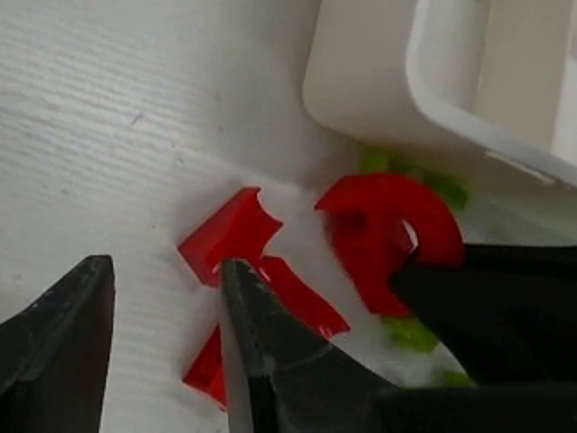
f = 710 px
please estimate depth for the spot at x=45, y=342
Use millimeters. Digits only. 93
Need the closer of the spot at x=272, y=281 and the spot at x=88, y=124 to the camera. spot at x=88, y=124
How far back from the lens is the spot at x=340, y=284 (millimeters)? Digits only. 254
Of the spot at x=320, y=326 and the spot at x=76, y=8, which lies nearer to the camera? spot at x=76, y=8
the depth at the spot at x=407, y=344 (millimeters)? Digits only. 262
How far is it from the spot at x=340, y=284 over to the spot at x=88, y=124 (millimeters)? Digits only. 106
